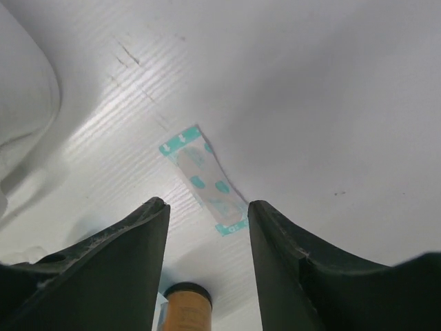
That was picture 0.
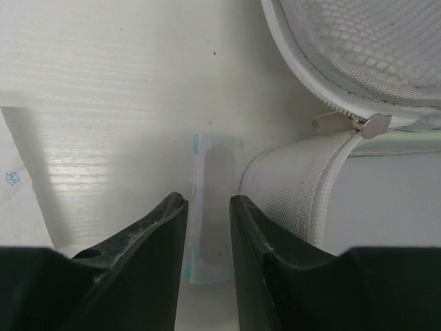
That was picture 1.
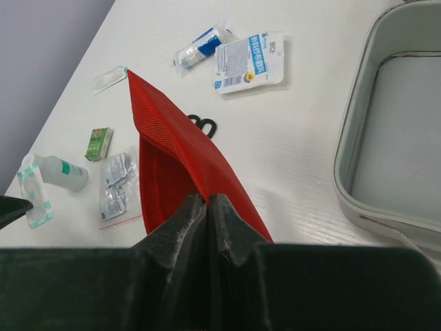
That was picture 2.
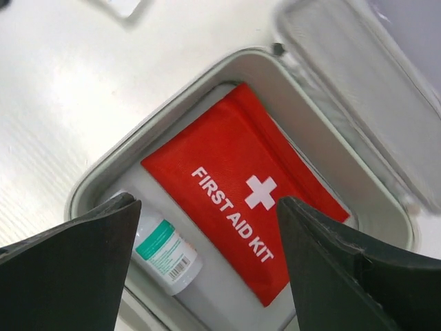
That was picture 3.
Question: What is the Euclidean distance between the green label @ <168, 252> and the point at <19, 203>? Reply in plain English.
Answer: It comes to 15.1 cm.

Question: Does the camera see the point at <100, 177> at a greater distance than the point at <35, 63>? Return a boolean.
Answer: False

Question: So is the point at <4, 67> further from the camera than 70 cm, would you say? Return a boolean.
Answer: False

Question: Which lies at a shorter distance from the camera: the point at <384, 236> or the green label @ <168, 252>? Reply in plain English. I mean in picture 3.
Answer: I'd say the green label @ <168, 252>.

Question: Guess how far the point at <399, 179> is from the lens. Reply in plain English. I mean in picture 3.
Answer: Approximately 27.1 cm.

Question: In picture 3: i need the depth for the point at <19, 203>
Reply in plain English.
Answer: About 27.3 cm.

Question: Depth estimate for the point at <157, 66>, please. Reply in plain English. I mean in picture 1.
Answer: Depth: 17.8 cm.

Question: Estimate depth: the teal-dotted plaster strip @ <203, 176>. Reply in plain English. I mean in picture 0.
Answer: 23.1 cm, roughly.

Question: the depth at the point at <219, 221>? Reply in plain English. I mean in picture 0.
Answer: Maybe 24.5 cm.

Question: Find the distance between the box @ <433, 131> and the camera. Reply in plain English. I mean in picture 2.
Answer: About 31.4 cm from the camera.

